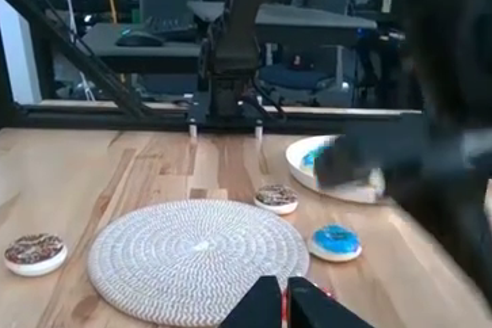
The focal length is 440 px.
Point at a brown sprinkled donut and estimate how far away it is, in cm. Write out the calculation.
Location: (34, 248)
Edges: (4, 252), (64, 245)
Size in the image = √((64 - 4)² + (252 - 245)²) = 60 px
Real size ≈ 4.9 cm
Depth = focal length · real size / size in the image = 440 · 4.9 / 60 = 35.9 cm
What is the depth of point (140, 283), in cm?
35.1
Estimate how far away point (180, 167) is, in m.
0.59
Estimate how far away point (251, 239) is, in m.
0.42
